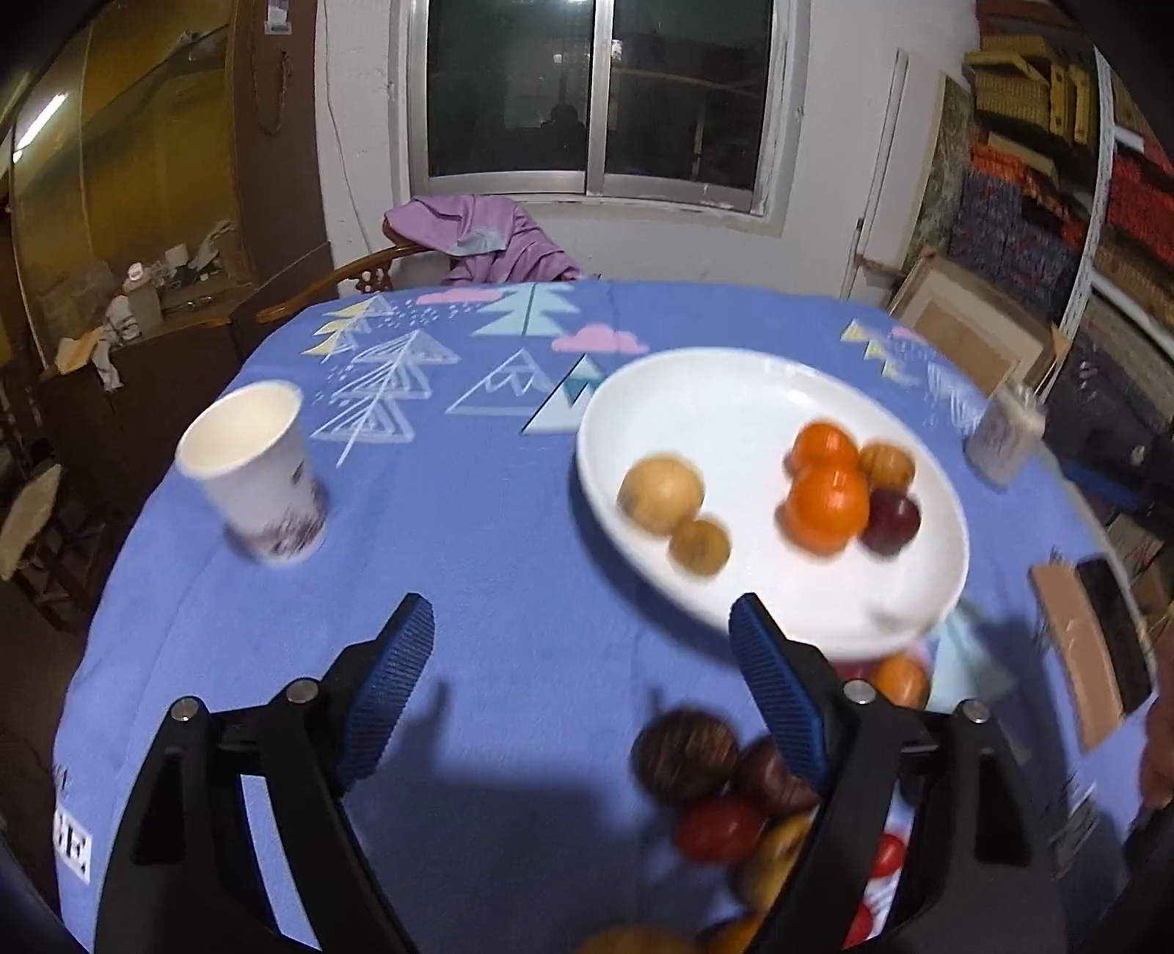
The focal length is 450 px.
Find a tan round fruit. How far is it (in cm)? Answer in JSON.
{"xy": [662, 492], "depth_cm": 21.8}
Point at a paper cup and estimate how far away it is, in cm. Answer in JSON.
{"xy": [254, 475], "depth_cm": 16.6}
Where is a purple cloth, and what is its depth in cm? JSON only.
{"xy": [491, 236], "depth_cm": 87.5}
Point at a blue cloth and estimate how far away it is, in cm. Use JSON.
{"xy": [503, 823], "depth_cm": 13.6}
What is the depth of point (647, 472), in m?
0.224
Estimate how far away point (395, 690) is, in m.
0.085
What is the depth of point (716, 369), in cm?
32.8
